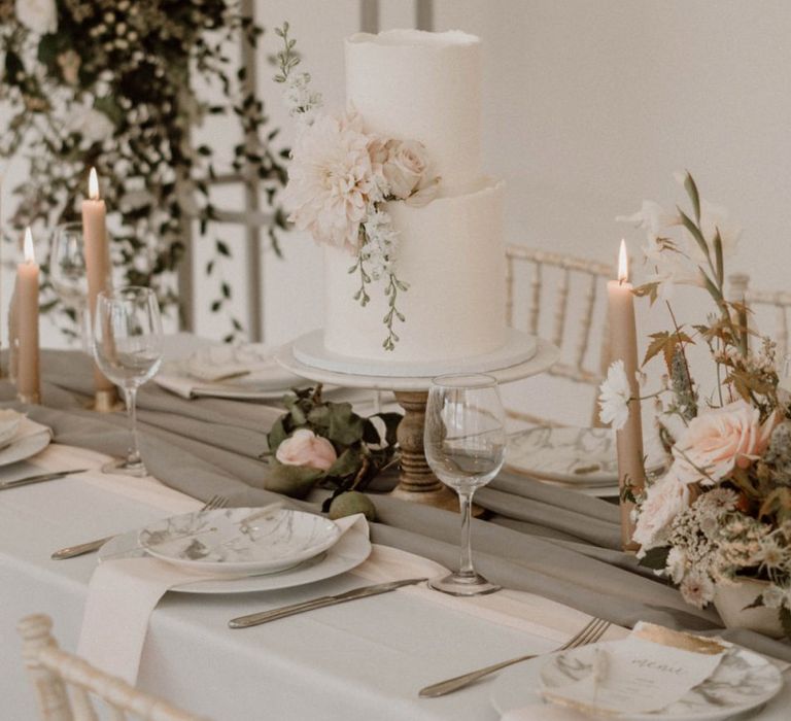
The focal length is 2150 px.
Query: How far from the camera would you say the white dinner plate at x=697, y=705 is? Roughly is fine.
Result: 6 feet
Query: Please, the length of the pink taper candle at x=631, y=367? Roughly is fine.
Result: 1 foot
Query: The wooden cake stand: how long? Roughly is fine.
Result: 1 foot
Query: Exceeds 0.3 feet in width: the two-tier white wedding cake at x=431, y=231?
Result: Yes
